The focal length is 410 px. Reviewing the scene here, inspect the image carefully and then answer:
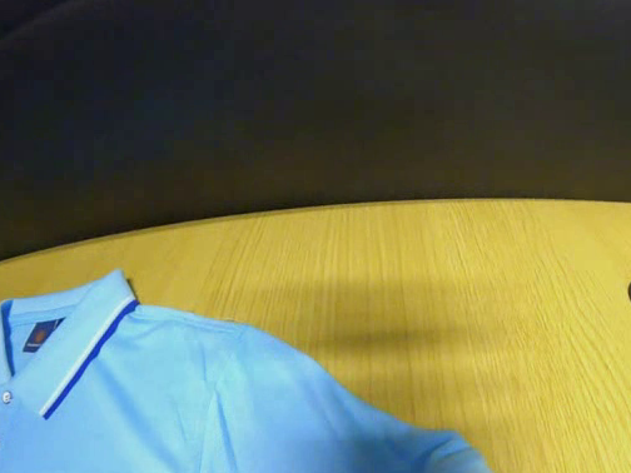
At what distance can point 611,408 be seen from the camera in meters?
0.126

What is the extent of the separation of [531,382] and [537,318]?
4.7cm

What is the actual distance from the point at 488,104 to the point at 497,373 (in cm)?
18.5

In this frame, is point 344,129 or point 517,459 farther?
point 344,129

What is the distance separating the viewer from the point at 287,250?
27.7cm

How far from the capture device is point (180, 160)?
28.1cm

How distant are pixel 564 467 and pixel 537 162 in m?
0.234

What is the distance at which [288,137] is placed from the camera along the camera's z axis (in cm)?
26.5

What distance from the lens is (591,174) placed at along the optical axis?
256 mm

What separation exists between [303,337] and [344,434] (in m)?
0.066

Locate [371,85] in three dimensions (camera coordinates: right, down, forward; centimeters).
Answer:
(2.8, -10.6, 22.9)

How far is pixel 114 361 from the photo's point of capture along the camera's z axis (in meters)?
0.209

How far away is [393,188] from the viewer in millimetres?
297

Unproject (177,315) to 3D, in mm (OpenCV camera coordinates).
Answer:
(-88, 51, 238)

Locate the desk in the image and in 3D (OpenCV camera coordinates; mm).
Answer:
(616, 423), at (128, 88, 119)

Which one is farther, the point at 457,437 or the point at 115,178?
the point at 115,178

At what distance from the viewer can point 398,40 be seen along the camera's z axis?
0.665ft

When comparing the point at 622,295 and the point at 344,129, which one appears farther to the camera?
the point at 344,129
